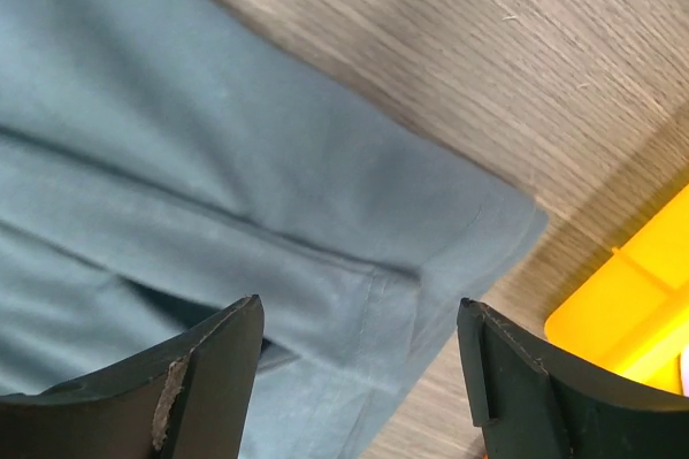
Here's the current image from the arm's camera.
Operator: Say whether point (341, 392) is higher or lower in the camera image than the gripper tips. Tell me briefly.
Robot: Point (341, 392) is lower in the camera image.
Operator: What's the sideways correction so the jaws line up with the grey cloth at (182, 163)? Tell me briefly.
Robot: Something like 6.8 cm to the left.
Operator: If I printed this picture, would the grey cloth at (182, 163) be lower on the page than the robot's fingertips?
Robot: No.
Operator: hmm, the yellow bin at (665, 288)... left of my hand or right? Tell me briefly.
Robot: My answer: right.
